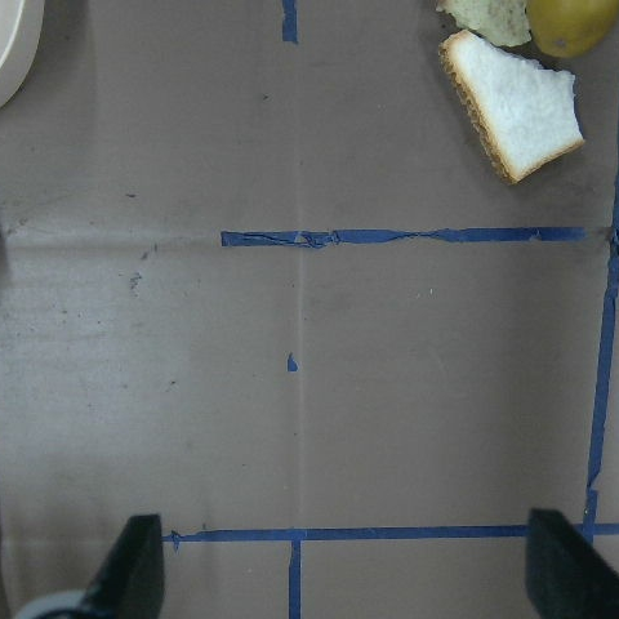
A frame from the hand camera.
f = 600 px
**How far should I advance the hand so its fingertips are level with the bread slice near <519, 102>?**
10.6 inches

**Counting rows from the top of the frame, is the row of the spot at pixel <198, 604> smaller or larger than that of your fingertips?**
Larger

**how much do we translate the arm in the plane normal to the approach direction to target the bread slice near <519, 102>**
Right 5.5 inches, then up 6.7 inches

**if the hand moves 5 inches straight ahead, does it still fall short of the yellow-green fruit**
Yes

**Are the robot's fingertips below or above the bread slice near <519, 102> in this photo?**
Below

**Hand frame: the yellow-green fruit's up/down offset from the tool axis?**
Up 8.2 inches

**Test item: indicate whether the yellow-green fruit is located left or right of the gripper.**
Right

